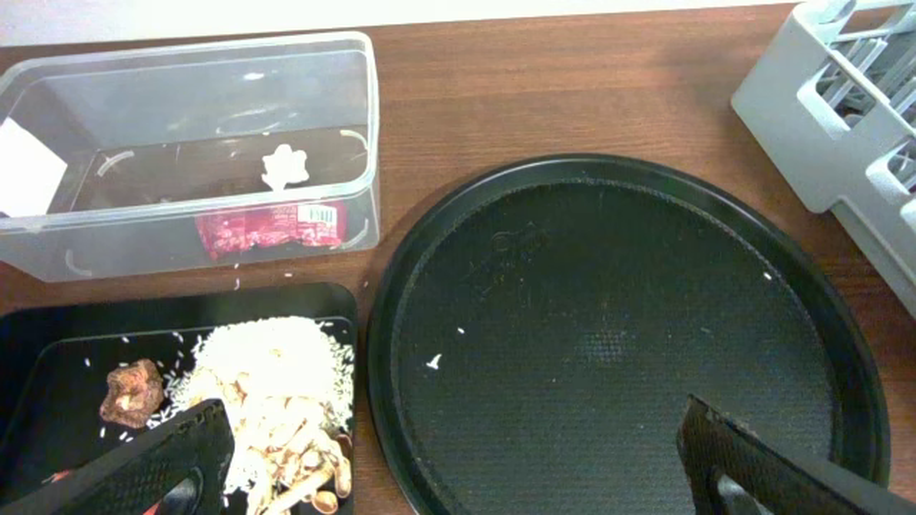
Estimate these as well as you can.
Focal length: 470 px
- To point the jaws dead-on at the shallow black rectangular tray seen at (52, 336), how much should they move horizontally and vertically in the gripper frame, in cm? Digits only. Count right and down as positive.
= (-31.6, 14.0)
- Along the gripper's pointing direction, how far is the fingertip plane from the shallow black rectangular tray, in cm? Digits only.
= 22.3
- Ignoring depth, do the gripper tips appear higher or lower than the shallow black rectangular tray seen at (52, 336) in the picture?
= lower
